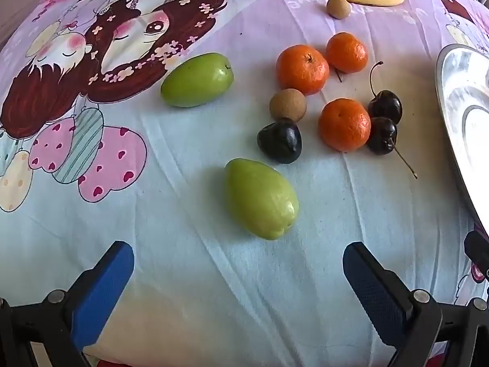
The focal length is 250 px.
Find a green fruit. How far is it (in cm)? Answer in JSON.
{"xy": [262, 200], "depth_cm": 13.2}
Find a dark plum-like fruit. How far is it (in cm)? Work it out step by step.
Pixel: (279, 140)
Edges: (271, 123), (291, 162)
Size in pixels = √((291 - 271)² + (162 - 123)²) = 44 px
Real size ≈ 2.8 cm
Depth = focal length × real size / size in pixels = 250 × 2.8 / 44 = 15.9 cm
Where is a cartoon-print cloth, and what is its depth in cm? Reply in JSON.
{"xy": [73, 158], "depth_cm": 17.8}
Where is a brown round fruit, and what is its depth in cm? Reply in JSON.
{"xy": [289, 102], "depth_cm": 15.9}
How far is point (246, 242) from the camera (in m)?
0.150
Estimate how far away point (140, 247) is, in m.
0.153
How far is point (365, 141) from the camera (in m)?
0.149
